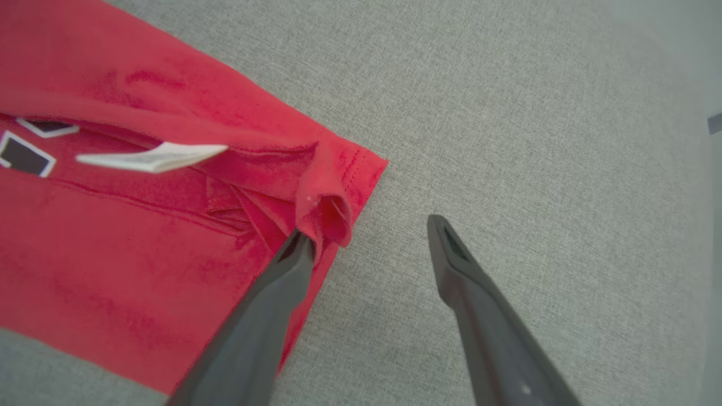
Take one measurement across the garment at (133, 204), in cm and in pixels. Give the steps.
Physical span ≈ 15.1 cm
Edge pixels: (61, 349), (208, 56)
Span in the image = √((208 - 61)² + (349 - 56)²) = 328 px
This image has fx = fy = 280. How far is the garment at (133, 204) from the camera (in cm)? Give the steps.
Distance from the camera = focal length × physical span / span in the image = 280 × 15.1 / 328 = 12.9 cm
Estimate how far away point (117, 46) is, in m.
0.125
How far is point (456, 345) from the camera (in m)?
0.147
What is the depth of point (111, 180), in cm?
13.0
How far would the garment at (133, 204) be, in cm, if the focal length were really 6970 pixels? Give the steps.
Distance from the camera = focal length × physical span / span in the image = 6970 × 15.1 / 328 = 320.9 cm
